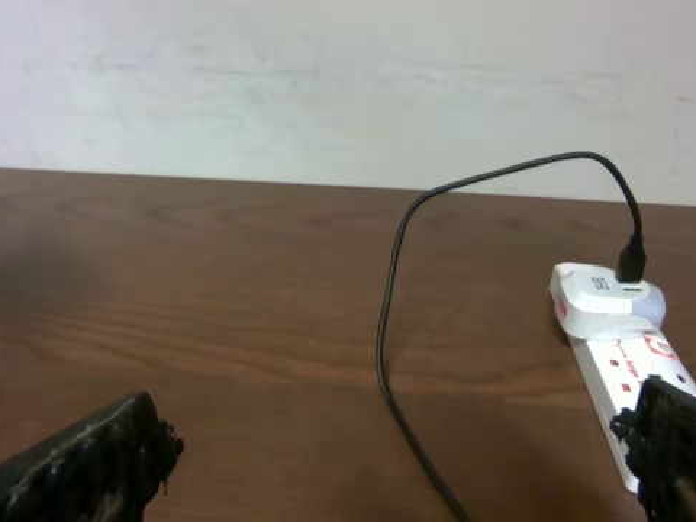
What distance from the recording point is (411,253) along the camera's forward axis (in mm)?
465

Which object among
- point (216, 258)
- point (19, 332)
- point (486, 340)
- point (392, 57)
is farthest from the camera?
point (392, 57)

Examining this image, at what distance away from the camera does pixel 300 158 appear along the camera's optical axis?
62.4cm

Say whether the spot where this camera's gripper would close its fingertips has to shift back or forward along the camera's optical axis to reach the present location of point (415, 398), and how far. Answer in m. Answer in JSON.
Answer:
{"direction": "forward", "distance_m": 0.216}

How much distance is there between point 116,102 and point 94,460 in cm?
63.6

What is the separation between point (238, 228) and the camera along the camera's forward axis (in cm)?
52.1

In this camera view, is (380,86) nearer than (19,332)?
No

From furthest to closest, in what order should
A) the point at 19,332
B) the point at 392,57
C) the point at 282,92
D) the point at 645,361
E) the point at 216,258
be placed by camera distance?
1. the point at 282,92
2. the point at 392,57
3. the point at 216,258
4. the point at 19,332
5. the point at 645,361

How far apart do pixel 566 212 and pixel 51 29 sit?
642 mm

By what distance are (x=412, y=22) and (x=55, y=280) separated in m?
0.446

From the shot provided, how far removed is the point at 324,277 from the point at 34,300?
0.811 ft

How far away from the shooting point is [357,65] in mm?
552

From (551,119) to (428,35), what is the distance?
0.585 feet

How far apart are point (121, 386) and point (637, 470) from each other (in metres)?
0.325

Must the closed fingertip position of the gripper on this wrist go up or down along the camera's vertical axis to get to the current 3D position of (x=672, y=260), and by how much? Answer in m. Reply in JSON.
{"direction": "up", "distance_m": 0.035}

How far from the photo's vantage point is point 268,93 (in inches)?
23.02

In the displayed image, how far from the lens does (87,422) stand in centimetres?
8.0

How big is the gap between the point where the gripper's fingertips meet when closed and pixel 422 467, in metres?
0.195

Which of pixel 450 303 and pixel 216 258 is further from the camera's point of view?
pixel 216 258

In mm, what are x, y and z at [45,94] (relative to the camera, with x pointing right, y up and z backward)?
(-380, 210, -622)

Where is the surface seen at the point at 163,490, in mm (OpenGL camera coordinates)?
(-100, -125, -264)

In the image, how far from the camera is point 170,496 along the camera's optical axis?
10.30 inches

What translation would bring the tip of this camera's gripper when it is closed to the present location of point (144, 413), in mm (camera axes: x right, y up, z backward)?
(-45, 6, 5)

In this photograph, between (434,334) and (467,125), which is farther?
(467,125)

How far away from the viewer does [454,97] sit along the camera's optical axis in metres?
0.554

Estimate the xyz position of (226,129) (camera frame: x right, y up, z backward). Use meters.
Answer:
(-0.153, 0.169, -0.617)

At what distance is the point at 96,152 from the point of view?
2.152 ft
